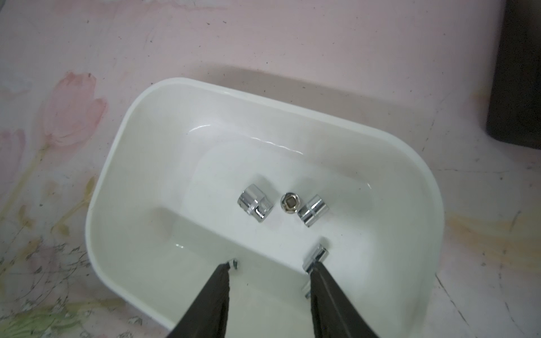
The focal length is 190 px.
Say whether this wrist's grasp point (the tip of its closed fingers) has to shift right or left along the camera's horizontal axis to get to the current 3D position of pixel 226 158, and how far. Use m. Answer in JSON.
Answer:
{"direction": "left", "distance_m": 0.046}

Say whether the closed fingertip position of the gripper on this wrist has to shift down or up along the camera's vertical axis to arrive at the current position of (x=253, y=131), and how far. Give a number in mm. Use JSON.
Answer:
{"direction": "up", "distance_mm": 85}

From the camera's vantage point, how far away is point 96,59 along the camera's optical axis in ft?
0.905

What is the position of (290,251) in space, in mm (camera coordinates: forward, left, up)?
(184, -22, -77)

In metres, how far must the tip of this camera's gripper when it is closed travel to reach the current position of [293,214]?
0.097

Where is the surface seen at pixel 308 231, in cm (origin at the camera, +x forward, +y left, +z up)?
(18.3, -3.9, -5.8)

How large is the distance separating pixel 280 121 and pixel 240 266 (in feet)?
0.465

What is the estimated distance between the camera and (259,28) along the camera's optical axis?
0.229 m

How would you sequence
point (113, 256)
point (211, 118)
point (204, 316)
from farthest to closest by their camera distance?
1. point (211, 118)
2. point (113, 256)
3. point (204, 316)

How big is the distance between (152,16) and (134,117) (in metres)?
0.190

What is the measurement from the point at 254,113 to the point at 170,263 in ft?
0.519

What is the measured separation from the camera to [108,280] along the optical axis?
144mm

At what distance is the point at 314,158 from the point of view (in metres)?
0.191

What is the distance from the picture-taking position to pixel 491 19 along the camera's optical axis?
18.2cm

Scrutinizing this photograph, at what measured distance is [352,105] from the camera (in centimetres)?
19.3

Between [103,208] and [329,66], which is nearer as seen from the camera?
[103,208]

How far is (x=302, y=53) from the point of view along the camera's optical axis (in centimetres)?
21.2

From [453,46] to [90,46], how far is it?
460mm

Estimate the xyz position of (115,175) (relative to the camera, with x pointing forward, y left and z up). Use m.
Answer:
(0.169, 0.136, -0.007)

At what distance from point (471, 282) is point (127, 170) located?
311 millimetres

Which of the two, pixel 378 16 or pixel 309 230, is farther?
pixel 378 16

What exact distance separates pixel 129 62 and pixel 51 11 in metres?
0.200

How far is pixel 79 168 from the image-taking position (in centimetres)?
25.3

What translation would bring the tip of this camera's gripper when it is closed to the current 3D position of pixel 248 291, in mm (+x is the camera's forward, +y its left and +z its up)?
(94, 20, -66)

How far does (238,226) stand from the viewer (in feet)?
0.649

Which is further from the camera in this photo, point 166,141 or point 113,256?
point 166,141

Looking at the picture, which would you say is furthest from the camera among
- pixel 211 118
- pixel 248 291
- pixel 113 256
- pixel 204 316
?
pixel 211 118
